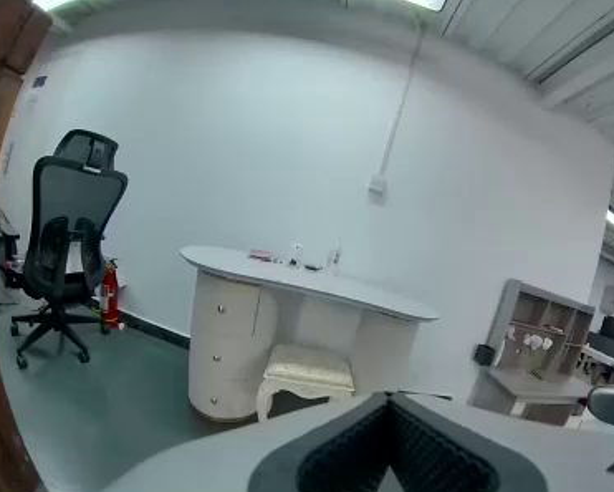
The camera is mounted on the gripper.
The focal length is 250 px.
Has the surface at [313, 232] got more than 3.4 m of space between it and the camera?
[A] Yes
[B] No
B
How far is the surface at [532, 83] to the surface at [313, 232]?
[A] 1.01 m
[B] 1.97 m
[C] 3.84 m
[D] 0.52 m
B
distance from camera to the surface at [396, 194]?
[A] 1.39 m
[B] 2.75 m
A
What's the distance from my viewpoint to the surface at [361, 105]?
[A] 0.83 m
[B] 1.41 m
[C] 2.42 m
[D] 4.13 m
B
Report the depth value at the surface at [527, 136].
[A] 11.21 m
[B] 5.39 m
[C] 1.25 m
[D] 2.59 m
C
